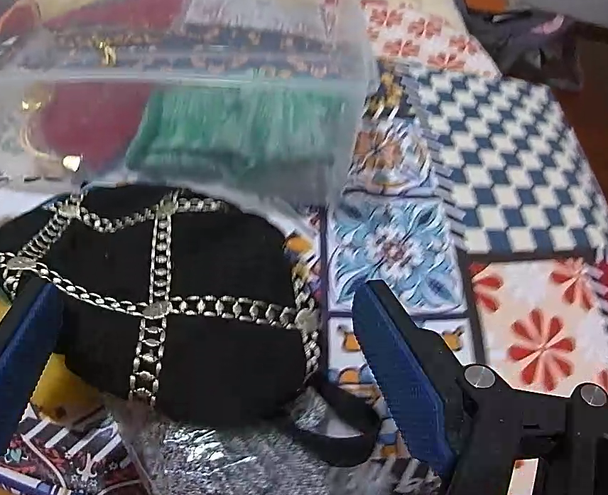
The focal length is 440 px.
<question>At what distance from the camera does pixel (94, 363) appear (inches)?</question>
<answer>Depth: 4.3 in.</answer>
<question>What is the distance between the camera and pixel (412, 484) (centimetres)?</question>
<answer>Estimated at 14.3 cm.</answer>
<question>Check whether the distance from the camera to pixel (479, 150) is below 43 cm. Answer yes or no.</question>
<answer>yes</answer>
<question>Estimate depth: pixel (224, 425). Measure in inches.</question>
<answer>About 4.8 in.</answer>
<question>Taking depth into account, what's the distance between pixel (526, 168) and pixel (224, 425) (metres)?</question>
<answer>Estimated: 0.228 m.</answer>
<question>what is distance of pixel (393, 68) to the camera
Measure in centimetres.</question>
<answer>Close to 30.1 cm.</answer>
